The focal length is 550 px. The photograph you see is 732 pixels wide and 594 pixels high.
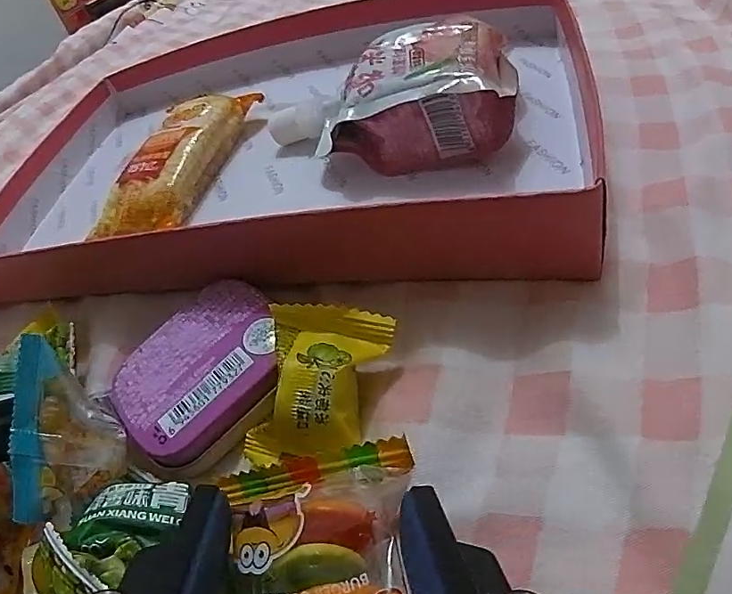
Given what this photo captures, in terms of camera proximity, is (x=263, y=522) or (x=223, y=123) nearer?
(x=263, y=522)

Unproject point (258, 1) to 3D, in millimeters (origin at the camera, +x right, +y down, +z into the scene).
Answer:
(-98, -294, 478)

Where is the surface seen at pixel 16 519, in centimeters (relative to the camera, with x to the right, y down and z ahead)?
(-9.0, 5.6, 11.2)

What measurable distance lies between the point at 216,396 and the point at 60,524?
0.056m

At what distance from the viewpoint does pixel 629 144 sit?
0.178 meters

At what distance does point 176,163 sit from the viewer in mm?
210

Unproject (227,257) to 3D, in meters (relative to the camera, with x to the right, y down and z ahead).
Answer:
(-0.042, -0.012, 0.164)

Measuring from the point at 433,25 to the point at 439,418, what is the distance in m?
0.163

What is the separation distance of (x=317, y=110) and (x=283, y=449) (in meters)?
0.139

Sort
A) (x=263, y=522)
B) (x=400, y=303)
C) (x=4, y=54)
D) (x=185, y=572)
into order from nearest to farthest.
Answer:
(x=185, y=572), (x=263, y=522), (x=400, y=303), (x=4, y=54)

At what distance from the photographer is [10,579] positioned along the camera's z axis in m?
0.122

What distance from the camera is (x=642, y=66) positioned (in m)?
0.210

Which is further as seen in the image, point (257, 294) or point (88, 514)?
point (257, 294)

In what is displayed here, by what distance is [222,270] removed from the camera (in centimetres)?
17.0

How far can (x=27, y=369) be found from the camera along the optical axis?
4.76 inches

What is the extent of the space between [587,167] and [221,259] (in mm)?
122

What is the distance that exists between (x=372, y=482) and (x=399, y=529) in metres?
0.012

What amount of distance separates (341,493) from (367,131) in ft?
0.401

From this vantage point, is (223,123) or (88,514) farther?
(223,123)

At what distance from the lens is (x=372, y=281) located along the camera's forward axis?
0.161m

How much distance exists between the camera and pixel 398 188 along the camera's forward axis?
190 millimetres

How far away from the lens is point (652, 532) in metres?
0.098

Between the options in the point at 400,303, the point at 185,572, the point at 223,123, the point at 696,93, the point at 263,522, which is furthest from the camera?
the point at 223,123
